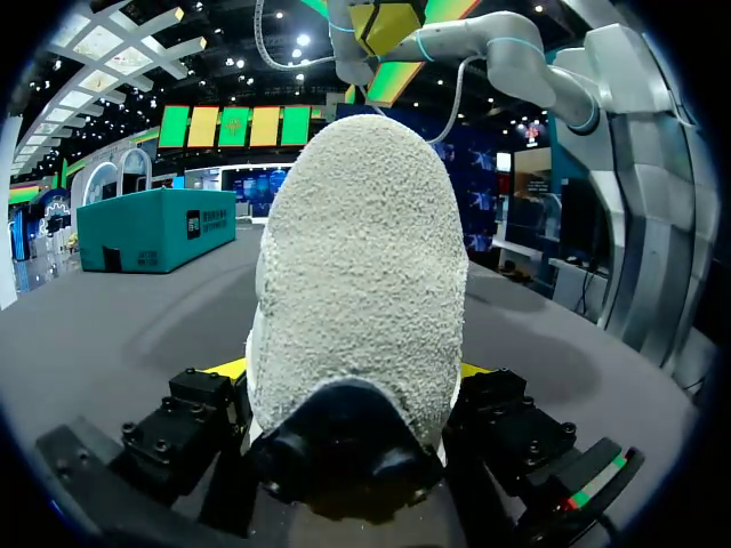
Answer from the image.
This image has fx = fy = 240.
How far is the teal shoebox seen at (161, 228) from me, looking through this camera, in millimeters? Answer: 290 mm
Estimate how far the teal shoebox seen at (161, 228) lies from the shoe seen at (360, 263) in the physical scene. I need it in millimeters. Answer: 389 mm
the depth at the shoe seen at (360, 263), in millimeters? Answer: 67 mm
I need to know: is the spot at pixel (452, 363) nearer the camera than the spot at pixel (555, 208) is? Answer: Yes
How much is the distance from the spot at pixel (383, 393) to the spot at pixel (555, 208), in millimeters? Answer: 2470 mm
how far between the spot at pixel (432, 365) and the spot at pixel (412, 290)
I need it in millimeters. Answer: 24 mm
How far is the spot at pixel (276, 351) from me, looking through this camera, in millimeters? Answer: 66 mm
